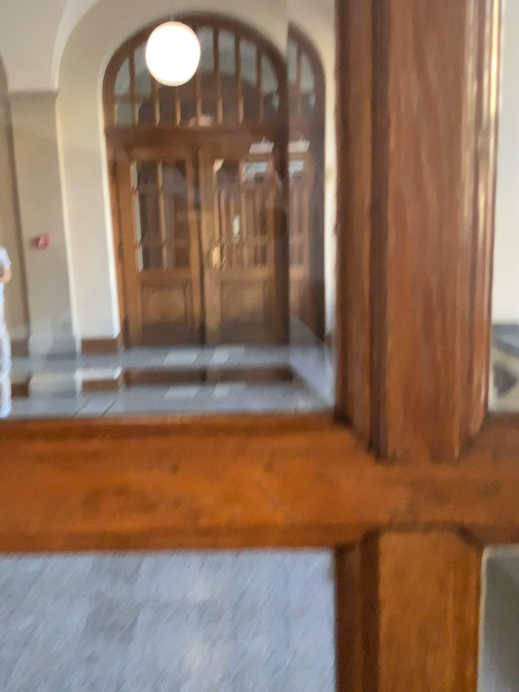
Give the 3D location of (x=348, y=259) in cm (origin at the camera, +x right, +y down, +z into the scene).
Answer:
(4, -4, 26)

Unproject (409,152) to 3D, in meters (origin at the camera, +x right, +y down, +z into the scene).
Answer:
(0.06, -0.08, 0.24)

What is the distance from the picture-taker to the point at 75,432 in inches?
11.1

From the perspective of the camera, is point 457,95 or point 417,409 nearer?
point 457,95

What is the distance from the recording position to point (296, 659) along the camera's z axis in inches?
86.5

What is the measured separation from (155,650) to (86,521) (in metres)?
2.28

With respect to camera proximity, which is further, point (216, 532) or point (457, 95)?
point (216, 532)

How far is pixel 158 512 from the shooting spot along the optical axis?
0.88 feet

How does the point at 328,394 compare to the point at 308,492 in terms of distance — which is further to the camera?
the point at 328,394

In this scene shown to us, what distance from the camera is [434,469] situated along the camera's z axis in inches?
10.6

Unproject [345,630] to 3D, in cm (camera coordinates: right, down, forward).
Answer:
(4, 13, 29)

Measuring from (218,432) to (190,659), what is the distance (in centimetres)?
225

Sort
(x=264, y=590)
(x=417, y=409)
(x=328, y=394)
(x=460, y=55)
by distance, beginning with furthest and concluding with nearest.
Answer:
(x=264, y=590)
(x=328, y=394)
(x=417, y=409)
(x=460, y=55)

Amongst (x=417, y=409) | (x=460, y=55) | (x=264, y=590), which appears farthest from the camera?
(x=264, y=590)

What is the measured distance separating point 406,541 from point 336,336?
94mm

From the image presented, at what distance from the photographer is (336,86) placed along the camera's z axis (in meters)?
0.24

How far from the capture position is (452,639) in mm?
259

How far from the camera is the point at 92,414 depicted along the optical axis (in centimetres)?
29

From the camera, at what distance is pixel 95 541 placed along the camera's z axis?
271mm

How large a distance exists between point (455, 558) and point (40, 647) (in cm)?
251

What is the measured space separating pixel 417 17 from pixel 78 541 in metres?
0.26

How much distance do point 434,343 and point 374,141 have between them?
0.09 metres

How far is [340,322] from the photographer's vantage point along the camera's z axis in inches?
10.4
